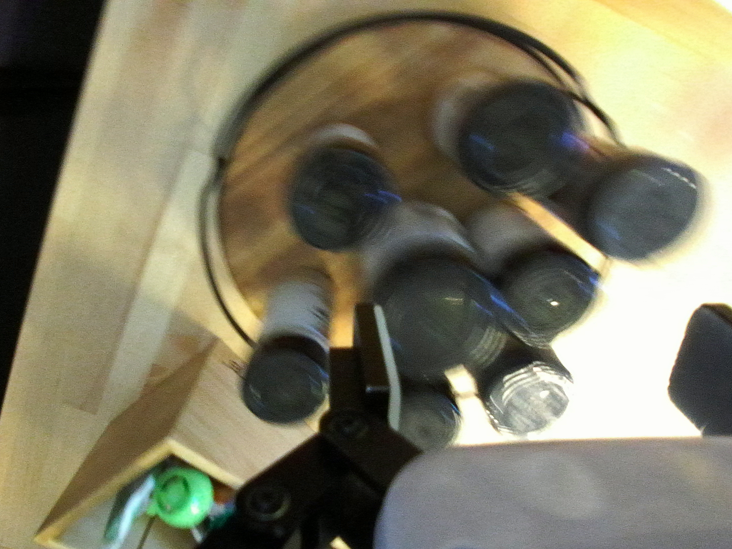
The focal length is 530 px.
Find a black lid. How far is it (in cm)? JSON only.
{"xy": [343, 195], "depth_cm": 21.4}
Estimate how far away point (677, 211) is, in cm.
20.3
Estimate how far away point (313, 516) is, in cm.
9.8
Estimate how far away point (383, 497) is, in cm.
8.2
